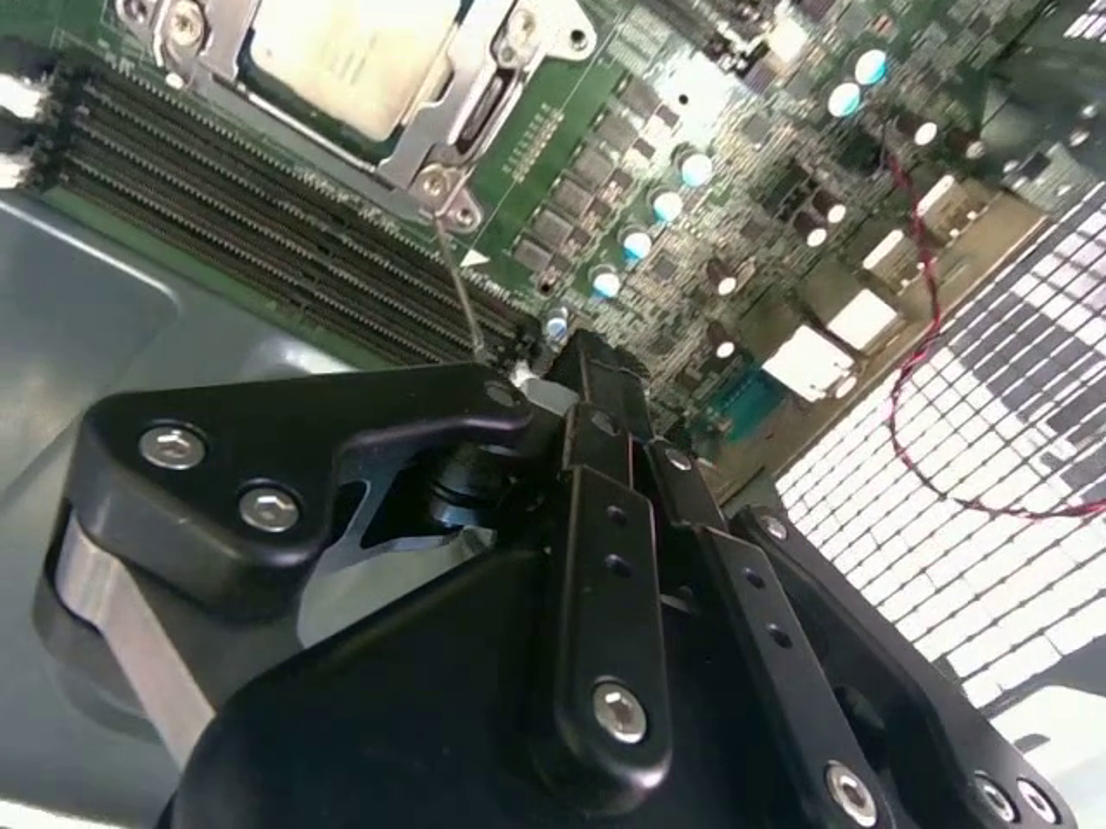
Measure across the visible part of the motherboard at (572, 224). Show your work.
Real size ≈ 24.9 cm
Opposite edges: (88, 224), (970, 224)
Size in the image = 970 - 88 = 882 px
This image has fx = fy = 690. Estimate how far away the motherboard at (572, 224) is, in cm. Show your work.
Distance = focal length · real size / size in the image = 690 · 24.9 / 882 = 19.5 cm
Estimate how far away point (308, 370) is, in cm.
21.8
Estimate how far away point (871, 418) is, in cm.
18.8
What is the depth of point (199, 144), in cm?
18.3
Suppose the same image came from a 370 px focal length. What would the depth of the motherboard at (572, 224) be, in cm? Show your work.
Distance = focal length · real size / size in the image = 370 · 24.9 / 882 = 10.4 cm
